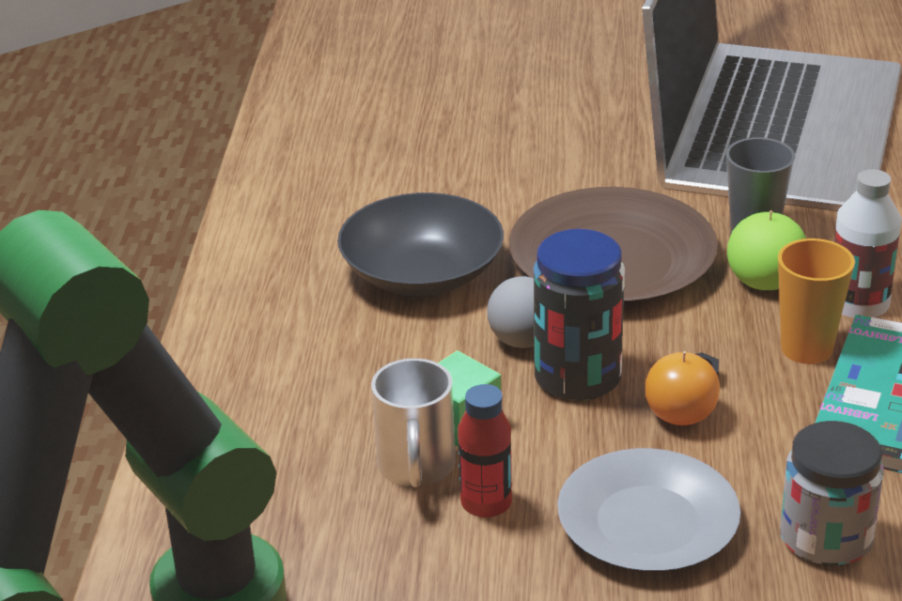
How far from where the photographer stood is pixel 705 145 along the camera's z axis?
6.391 ft

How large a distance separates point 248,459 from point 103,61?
2.900 meters

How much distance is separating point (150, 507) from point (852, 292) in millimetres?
682

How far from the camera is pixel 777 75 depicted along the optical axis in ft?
6.806

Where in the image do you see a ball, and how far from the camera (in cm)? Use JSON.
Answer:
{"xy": [513, 312], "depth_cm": 163.5}

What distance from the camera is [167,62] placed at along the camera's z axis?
4034 mm

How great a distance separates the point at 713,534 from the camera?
56.82 inches

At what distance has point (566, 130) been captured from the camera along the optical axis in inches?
79.14

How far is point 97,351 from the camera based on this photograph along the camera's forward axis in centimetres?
116.6

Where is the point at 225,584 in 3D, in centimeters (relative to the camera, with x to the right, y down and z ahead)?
(-17.2, 21.7, 136.2)

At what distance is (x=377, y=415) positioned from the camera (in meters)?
1.499

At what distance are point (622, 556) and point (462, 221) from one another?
1.634 feet

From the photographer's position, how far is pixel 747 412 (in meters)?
1.589

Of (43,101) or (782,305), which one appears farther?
(43,101)

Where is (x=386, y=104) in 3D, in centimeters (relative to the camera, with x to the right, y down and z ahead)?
(-7.5, -22.7, 207.1)

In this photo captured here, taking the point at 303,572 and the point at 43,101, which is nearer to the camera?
the point at 303,572

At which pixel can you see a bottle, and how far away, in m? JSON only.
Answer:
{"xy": [485, 454], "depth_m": 1.447}

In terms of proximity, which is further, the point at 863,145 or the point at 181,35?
the point at 181,35

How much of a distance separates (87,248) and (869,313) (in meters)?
0.832
